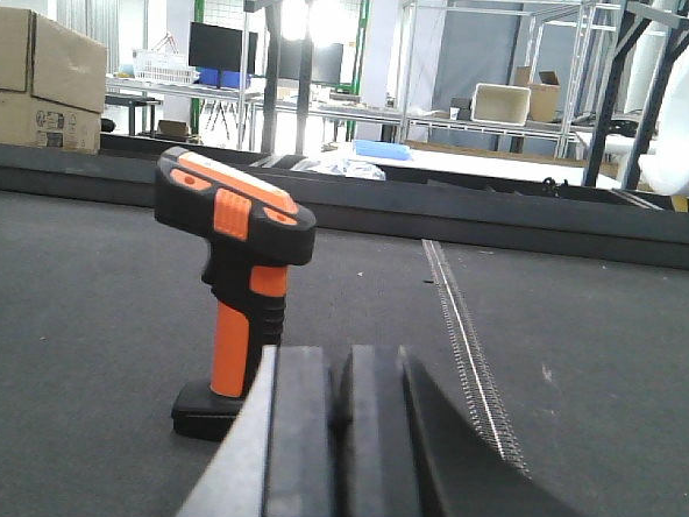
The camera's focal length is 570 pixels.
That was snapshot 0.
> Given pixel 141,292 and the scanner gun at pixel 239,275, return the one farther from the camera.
Pixel 141,292.
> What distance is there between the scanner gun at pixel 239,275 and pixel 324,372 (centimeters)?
About 26.1 cm.
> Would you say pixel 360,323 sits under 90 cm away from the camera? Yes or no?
Yes.
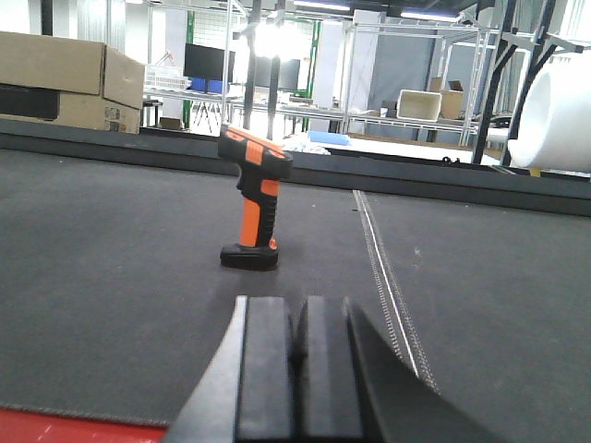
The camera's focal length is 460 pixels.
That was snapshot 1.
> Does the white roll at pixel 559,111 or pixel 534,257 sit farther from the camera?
The white roll at pixel 559,111.
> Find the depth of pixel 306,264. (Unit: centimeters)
About 62.8 cm.
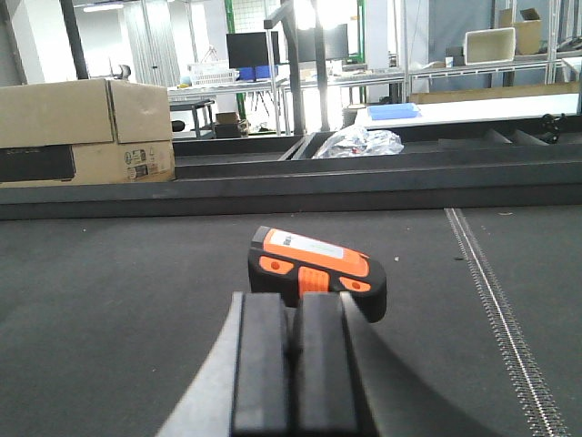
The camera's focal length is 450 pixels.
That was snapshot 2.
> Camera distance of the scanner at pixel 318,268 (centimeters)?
About 31.6 cm.
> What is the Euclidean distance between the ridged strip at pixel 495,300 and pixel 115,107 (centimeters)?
About 80.4 cm.
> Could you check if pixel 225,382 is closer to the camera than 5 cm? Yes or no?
No.
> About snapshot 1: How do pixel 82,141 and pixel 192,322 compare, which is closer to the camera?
Pixel 192,322.
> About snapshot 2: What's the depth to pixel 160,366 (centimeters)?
About 48.9 cm.
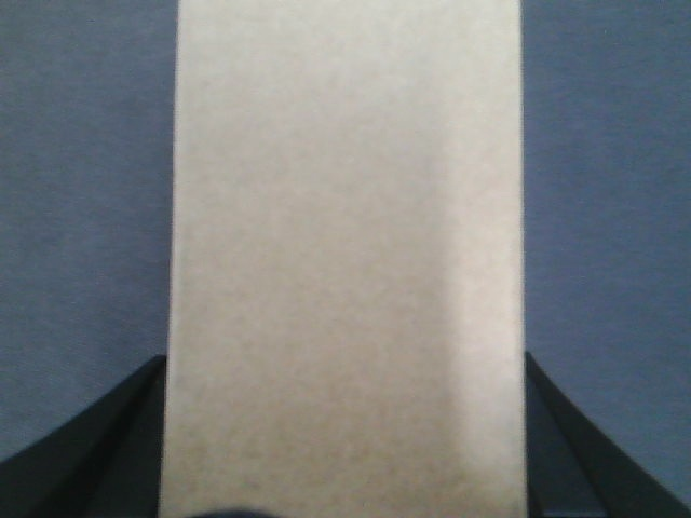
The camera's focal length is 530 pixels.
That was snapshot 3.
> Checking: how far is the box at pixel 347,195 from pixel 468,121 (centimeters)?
About 2.4 cm.
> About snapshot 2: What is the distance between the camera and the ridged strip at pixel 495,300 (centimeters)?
About 54.2 cm.
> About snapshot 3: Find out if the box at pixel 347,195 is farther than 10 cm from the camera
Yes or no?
No.
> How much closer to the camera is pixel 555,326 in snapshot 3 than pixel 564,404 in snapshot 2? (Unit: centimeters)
13.1 cm.
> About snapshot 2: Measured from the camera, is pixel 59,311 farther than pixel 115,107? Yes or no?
No.
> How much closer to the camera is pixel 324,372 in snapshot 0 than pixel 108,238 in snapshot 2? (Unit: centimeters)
76.2 cm.
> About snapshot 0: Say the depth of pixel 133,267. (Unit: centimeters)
About 66.8 cm.
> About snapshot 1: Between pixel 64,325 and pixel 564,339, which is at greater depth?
Pixel 564,339.
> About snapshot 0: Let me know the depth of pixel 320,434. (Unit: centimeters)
About 9.0 cm.
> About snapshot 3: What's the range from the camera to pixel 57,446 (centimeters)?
About 7.4 cm.
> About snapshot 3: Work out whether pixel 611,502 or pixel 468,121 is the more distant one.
Pixel 468,121.
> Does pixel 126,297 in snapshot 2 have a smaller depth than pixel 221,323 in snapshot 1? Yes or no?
No.
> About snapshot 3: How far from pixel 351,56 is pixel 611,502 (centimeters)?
About 7.4 cm.
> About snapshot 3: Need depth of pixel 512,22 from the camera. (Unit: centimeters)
About 9.1 cm.
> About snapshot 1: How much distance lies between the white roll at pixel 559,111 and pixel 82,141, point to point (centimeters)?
About 130.3 cm.
